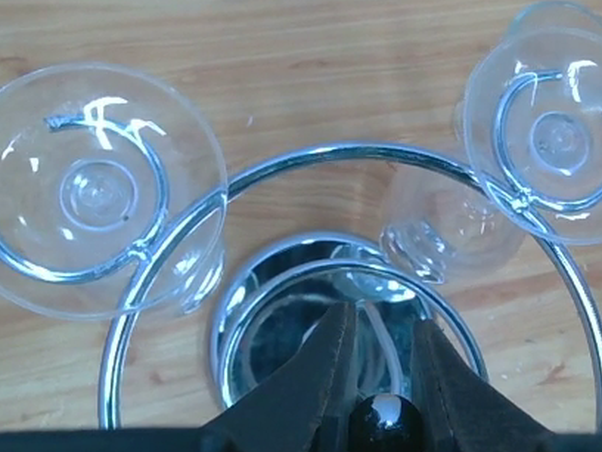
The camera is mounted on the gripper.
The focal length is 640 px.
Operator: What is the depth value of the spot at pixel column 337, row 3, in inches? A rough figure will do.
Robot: The depth is 18 inches.
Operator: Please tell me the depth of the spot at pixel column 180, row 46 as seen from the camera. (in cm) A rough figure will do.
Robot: 43 centimeters, roughly.
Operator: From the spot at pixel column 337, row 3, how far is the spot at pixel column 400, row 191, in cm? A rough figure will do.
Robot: It's about 14 centimeters.
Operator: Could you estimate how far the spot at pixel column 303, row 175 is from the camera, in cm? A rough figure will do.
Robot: Looks like 42 centimeters.
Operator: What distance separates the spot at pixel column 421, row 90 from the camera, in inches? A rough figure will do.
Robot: Roughly 17 inches from the viewpoint.
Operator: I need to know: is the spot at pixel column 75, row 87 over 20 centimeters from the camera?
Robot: Yes
